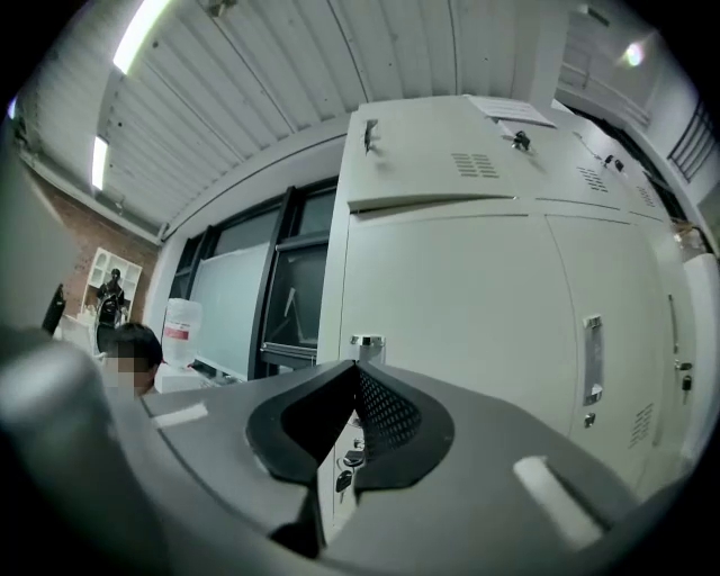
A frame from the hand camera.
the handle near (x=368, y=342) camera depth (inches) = 7.3
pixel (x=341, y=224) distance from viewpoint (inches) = 10.0
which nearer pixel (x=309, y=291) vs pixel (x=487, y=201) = pixel (x=487, y=201)
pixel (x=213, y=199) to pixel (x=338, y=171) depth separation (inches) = 8.8
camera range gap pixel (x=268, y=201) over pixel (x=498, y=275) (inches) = 59.5
